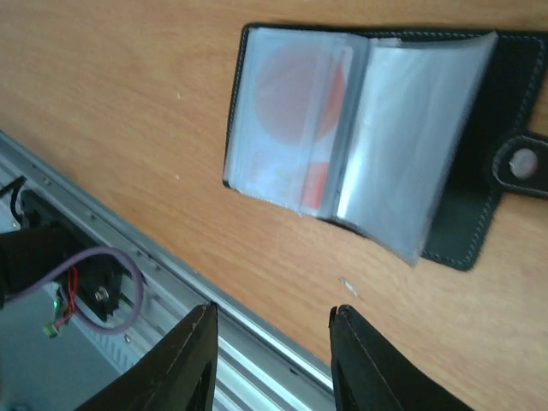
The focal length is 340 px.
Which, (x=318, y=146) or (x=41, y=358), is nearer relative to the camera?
(x=318, y=146)

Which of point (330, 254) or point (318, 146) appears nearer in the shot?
point (318, 146)

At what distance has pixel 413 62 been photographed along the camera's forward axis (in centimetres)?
15.1

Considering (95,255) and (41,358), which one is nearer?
(95,255)

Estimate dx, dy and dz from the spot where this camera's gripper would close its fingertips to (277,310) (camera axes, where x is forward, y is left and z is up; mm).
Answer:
(134, -4, -39)

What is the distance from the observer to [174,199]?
27.1cm

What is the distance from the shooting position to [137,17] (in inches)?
10.29

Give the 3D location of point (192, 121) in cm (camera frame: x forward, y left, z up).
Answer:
(24.6, 5.8, 6.0)

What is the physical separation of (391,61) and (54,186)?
1.258 ft

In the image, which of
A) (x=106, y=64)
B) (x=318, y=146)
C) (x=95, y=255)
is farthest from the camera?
(x=95, y=255)

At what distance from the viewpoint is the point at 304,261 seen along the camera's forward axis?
21.1cm

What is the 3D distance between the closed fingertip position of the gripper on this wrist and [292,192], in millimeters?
106

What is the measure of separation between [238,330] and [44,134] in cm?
31.3

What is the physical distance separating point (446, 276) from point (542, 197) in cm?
6.0

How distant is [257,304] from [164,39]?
206 millimetres

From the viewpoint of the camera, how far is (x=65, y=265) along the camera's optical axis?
0.33 metres

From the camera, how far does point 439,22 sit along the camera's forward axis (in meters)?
0.15

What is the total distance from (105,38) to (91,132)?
0.09 m

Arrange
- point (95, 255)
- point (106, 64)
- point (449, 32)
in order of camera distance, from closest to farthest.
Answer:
point (449, 32) → point (106, 64) → point (95, 255)

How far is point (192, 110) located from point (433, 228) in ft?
0.58

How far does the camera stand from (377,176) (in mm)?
166

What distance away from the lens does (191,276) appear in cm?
28.1

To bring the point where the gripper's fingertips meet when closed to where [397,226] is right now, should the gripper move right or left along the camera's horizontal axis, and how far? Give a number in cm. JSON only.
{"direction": "right", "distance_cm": 5.7}

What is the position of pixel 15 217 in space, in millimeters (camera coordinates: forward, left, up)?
(428, 328, -19)

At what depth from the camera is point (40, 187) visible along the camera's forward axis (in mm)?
390

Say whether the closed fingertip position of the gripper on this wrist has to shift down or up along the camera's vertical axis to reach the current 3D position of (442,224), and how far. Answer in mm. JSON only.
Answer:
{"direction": "up", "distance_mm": 24}

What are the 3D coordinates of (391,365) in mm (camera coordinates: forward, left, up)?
(60, -22, -29)
